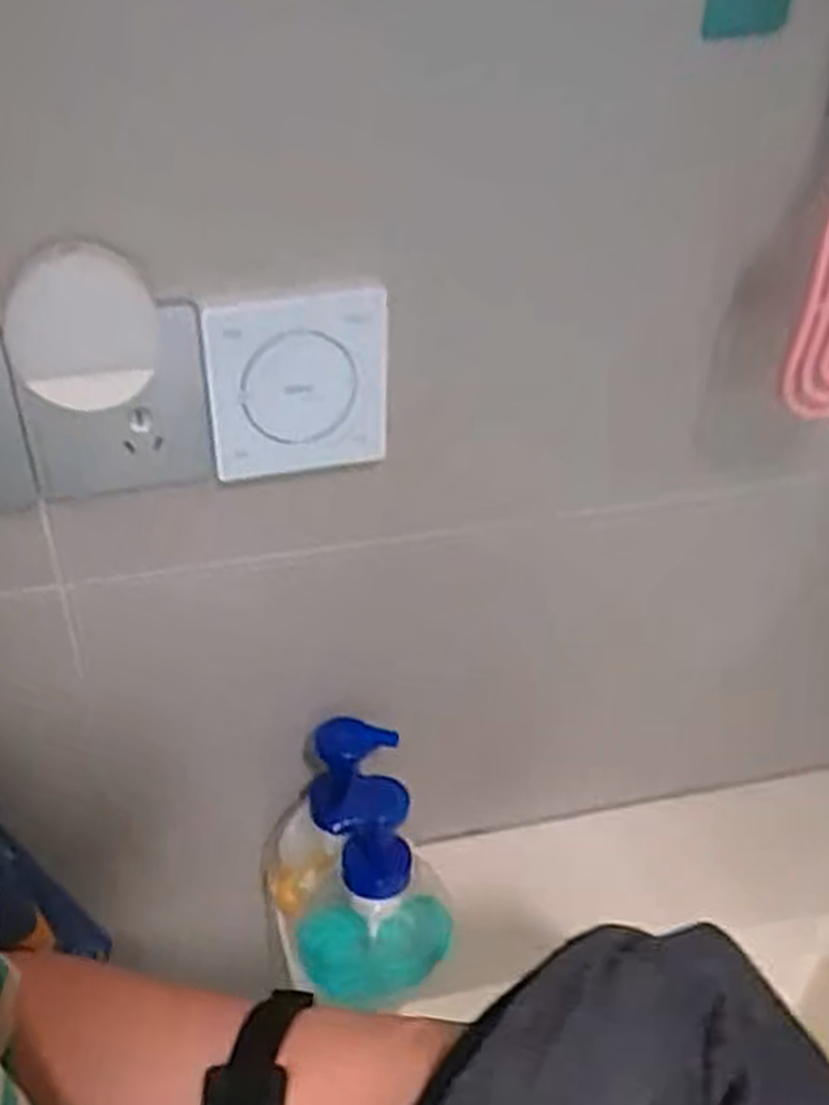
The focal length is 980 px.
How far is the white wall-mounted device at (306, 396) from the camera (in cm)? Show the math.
Endpoints: (295, 293), (295, 476)
Real size ~ 8.9 cm
Size in pixels = 476 - 293 = 183 px
Distance from the camera = focal length * real size / size in pixels = 980 * 8.9 / 183 = 47.7 cm
